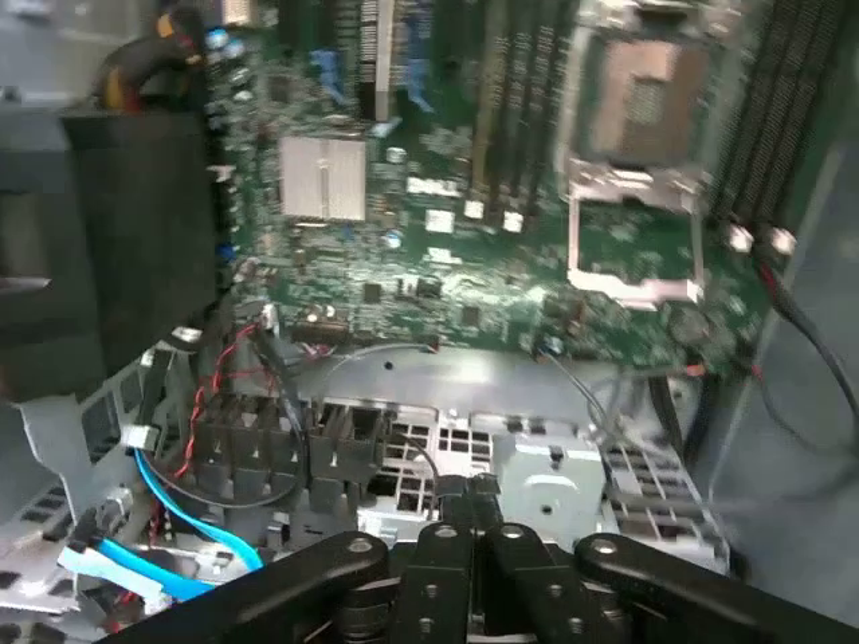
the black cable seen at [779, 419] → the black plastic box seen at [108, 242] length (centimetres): 31.3
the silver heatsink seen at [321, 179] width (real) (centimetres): 4.6
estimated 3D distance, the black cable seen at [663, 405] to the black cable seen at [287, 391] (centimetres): 23.4
